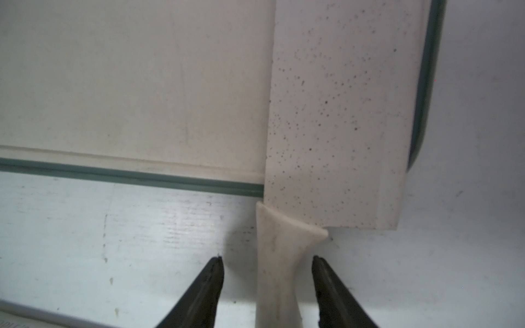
what's the forward distance to the knife located at [341, 113] from the fingertips along the approach axis
Answer in m.
0.023 meters

How far from the tips of my gripper is the cutting board located at [142, 84]? Answer in m.
0.105 meters

Side offset from my fingertips to the knife located at [341, 113]? Answer in m.
right: 0.035 meters

In the end effector frame, what up/down move lines me up with the knife located at [341, 113]? Answer in m.
up: 0.069 meters

